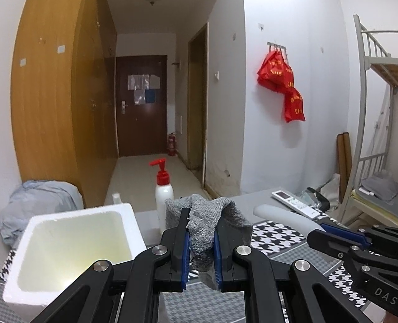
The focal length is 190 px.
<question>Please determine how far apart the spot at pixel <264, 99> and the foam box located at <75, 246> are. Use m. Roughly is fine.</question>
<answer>1.50 m</answer>
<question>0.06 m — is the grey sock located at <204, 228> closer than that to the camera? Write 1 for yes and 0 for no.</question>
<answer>0</answer>
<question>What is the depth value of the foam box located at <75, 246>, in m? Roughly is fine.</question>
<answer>0.23 m</answer>
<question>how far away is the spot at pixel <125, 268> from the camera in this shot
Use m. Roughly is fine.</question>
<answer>0.07 m</answer>
